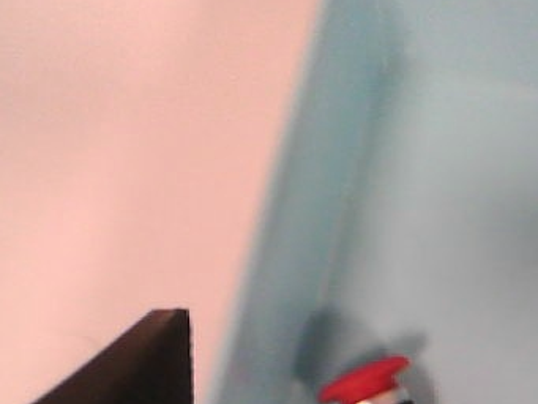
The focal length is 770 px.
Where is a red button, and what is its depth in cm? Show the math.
Pixel: (368, 379)
Endpoints: (321, 401), (409, 364)
Size in the image = √((409 − 321)² + (401 − 364)²) = 95 px
Actual size ≈ 3.7 cm
Depth = focal length × actual size / size in the image = 770 × 3.7 / 95 = 30.0 cm
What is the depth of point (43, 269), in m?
0.349
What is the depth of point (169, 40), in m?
0.390
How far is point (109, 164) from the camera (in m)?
0.367
